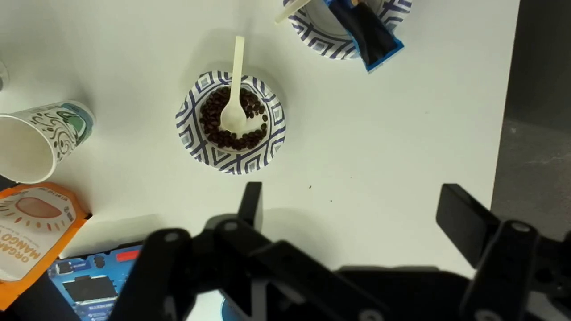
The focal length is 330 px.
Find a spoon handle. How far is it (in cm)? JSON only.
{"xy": [238, 47], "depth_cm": 38.8}
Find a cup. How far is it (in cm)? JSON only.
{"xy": [44, 130], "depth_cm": 37.4}
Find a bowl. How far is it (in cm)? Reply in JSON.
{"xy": [234, 162], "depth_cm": 48.6}
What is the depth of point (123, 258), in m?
0.561
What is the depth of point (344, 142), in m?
0.492
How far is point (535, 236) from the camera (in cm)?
11.1
